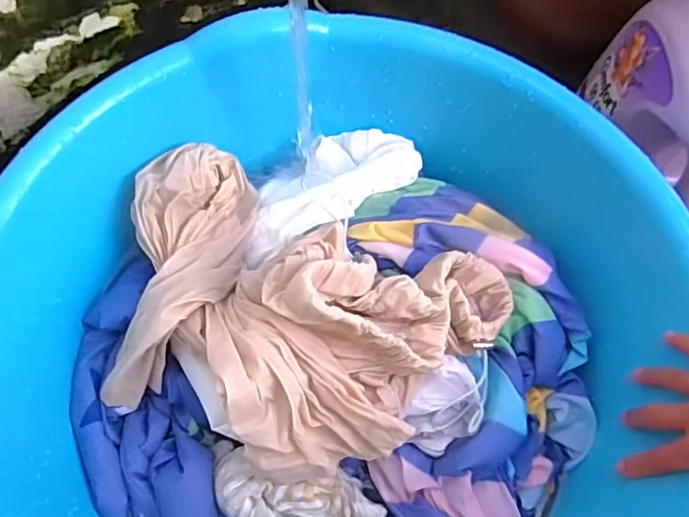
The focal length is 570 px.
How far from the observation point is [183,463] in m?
0.468

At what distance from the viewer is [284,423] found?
42.8 cm

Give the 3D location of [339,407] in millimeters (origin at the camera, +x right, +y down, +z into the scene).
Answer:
(-4, 113, 432)

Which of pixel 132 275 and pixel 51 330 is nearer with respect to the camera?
pixel 51 330

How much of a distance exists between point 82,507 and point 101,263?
213 millimetres

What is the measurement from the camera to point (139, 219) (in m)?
0.501

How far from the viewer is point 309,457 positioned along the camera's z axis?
0.434 m

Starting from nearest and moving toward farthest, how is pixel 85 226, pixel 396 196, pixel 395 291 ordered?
pixel 395 291 < pixel 85 226 < pixel 396 196

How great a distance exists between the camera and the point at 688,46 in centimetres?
46.4

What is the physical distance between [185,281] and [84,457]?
17.3 cm

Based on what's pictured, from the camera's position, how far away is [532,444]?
1.598ft

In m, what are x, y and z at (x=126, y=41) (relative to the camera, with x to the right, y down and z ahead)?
(-0.244, -0.242, 0.618)

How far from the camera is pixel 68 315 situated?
0.492 meters

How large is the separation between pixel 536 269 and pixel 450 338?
0.093m

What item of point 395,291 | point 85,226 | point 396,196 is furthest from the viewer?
point 396,196

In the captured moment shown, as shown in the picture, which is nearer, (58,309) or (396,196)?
(58,309)

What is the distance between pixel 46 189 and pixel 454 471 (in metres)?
0.401

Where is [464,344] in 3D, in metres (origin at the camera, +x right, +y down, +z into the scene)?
(0.100, 0.072, 0.485)

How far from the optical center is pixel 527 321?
494 millimetres

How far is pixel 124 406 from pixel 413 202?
1.069 feet

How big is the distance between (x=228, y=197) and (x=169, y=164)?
71mm

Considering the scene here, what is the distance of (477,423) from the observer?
464 mm

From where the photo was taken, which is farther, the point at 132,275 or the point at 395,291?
the point at 132,275
